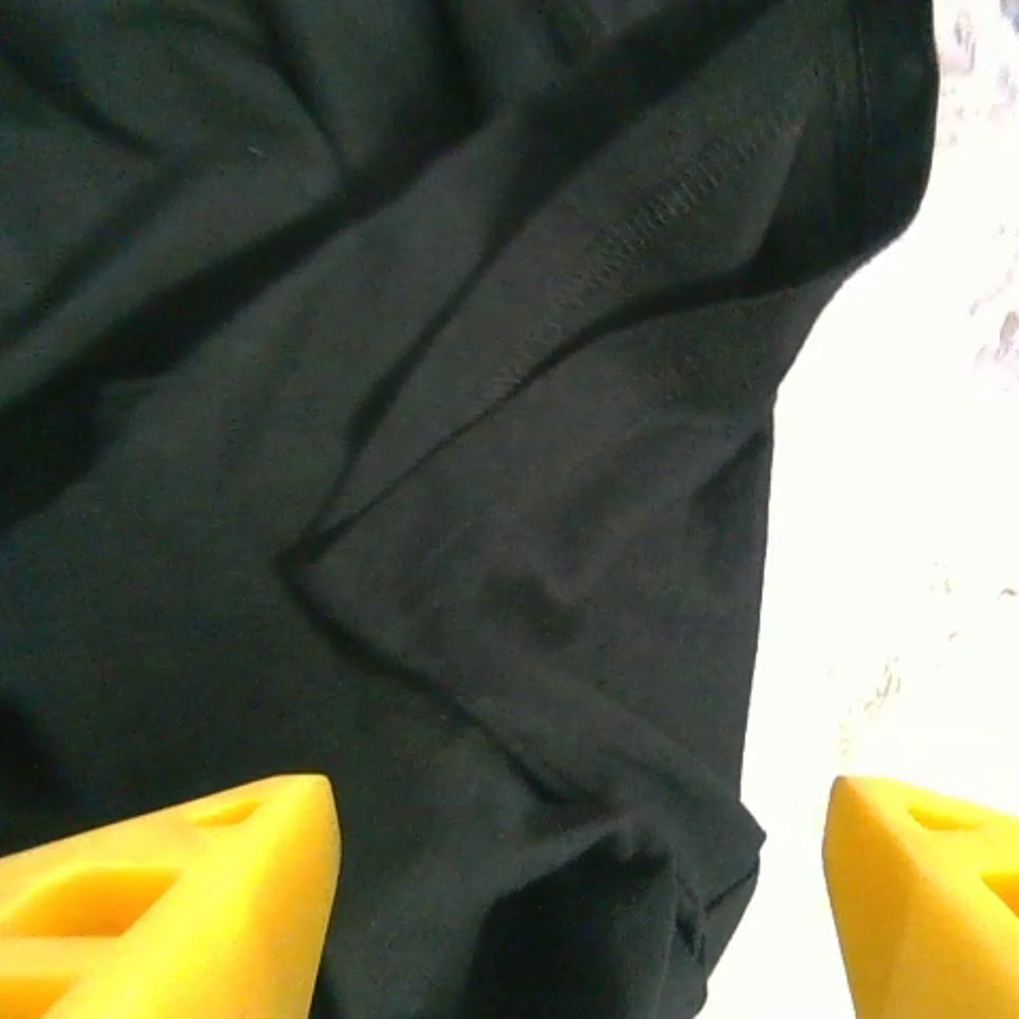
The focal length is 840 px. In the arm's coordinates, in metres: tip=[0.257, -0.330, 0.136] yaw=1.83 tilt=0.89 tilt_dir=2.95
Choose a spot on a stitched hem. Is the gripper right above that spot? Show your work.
Stitched hem: at (686, 202)
Spot straight below the gripper: (335, 805)
Offset right in the image: about 0.040 m
Offset up in the image: about 0.118 m
Image right, in the arm's axes = (cos(yaw), sin(yaw)) = (cos(1.83), sin(1.83)) = (-0.256, 0.967)
Image up, in the arm's axes = (-sin(yaw), cos(yaw)) = (-0.967, -0.256)
Move = offset right * image right + offset up * image up = 0.040 * (-0.256, 0.967) + 0.118 * (-0.967, -0.256) = (-0.124, 0.008) m
New position = tip + move = (0.257, -0.330) + (-0.124, 0.008) = (0.133, -0.322) m
Length of the move = sqrt((-0.124)^2 + 0.008^2) = 0.124 m
Lined up (within 0.02 m)? 0.124 >= 0.02, so no
